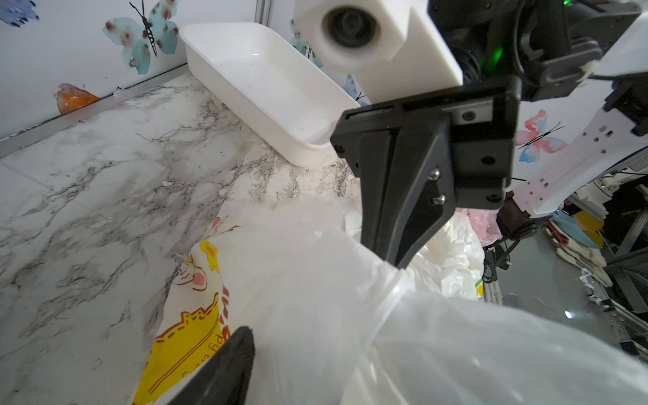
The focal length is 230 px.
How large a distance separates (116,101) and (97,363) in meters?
0.364

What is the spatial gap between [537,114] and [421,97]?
2.512 feet

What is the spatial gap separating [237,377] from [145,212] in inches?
12.02

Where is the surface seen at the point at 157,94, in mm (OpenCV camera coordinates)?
(-303, -187, 406)

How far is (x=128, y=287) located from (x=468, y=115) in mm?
343

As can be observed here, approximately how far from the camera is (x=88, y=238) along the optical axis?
25.8 cm

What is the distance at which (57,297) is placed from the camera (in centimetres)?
22.3

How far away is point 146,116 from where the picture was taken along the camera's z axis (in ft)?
1.219

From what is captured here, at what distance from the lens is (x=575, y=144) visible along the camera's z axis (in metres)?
0.381

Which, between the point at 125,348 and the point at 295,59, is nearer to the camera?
the point at 125,348

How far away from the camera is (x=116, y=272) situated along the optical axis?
9.90 inches

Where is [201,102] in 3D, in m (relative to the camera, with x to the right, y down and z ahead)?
(-0.241, -0.188, 0.437)

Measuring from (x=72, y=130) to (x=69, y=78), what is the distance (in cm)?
7.2

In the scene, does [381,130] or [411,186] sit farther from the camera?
[381,130]

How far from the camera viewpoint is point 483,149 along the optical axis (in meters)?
0.114

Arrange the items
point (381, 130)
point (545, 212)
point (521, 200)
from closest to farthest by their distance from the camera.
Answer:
point (381, 130)
point (545, 212)
point (521, 200)

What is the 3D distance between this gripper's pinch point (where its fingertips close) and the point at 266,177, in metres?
0.343

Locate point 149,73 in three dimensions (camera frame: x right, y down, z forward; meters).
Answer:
(-0.334, -0.235, 0.427)

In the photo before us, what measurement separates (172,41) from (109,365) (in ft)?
1.674

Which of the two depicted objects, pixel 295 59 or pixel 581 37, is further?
pixel 295 59

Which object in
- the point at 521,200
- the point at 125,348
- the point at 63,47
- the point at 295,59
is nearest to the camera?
the point at 125,348

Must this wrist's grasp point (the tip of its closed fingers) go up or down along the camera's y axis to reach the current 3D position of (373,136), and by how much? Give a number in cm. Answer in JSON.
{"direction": "up", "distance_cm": 8.7}

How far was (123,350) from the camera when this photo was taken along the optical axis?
0.222 meters

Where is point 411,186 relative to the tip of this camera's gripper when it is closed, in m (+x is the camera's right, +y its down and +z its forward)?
(0.039, -0.059, 0.010)

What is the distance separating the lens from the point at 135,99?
1.253 feet

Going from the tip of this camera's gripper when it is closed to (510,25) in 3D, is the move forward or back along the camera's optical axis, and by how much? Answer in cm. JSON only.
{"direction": "forward", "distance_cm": 2.5}

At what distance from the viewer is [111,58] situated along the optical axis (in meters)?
0.358
